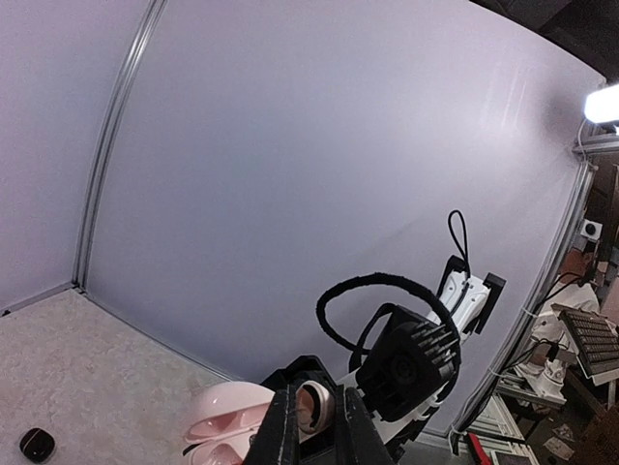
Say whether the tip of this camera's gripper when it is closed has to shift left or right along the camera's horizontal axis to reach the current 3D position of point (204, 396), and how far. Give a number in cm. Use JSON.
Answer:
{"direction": "left", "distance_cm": 4.0}

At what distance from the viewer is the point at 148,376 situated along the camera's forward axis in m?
0.570

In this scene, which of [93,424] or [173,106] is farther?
[173,106]

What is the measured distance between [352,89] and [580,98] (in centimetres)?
51.0

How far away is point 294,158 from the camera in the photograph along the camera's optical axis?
64.8 centimetres

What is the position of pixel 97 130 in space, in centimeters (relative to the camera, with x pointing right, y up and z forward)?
(-49.6, 23.8, 66.5)

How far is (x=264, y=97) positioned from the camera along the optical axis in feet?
2.095

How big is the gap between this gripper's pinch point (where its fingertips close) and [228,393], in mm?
41

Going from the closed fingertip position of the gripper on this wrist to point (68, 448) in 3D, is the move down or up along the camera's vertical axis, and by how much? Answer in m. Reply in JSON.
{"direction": "down", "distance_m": 0.260}

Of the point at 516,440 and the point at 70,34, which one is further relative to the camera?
the point at 516,440

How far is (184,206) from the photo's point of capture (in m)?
0.696

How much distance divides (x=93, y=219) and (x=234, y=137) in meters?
0.425

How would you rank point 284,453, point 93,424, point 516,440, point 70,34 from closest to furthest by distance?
point 284,453 < point 93,424 < point 70,34 < point 516,440

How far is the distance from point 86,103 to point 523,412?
1.890 meters

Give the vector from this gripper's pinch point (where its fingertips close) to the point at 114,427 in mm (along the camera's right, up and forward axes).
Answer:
(-312, -257, 325)

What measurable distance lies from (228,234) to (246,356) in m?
0.277

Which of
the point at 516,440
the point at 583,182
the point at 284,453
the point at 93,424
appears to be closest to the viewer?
the point at 284,453

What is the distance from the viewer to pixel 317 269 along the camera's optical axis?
673 mm

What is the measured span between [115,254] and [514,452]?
1140 mm

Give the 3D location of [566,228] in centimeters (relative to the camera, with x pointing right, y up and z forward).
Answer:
(52.7, 1.0, 56.9)

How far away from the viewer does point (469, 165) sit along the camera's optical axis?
1.972 feet

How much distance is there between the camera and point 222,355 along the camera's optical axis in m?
0.734

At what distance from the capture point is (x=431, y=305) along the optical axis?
0.578 feet

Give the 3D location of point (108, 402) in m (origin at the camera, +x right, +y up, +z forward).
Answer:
(-0.342, -0.287, 0.460)

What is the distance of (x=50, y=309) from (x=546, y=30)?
3518mm

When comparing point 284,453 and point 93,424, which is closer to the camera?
point 284,453

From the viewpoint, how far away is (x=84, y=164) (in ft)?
2.191
